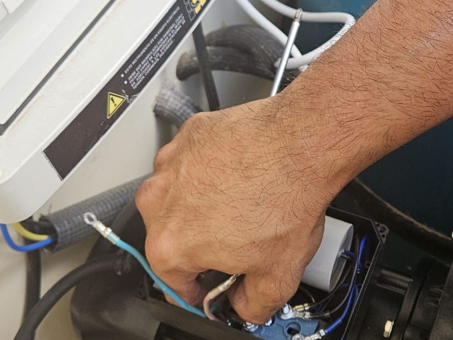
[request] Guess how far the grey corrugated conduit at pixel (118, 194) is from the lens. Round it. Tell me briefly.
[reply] The camera sees the grey corrugated conduit at pixel (118, 194) at a depth of 75 cm.
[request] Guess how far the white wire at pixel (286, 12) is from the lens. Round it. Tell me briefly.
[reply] The camera sees the white wire at pixel (286, 12) at a depth of 84 cm.
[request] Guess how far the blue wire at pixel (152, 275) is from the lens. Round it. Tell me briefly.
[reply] The camera sees the blue wire at pixel (152, 275) at a depth of 64 cm.
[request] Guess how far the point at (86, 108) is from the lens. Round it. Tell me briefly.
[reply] The camera sees the point at (86, 108) at a depth of 55 cm.
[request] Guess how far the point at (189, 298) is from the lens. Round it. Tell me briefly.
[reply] The camera sees the point at (189, 298) at a depth of 64 cm.
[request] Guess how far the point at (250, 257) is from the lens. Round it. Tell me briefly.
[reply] The camera sees the point at (250, 257) at a depth of 58 cm.
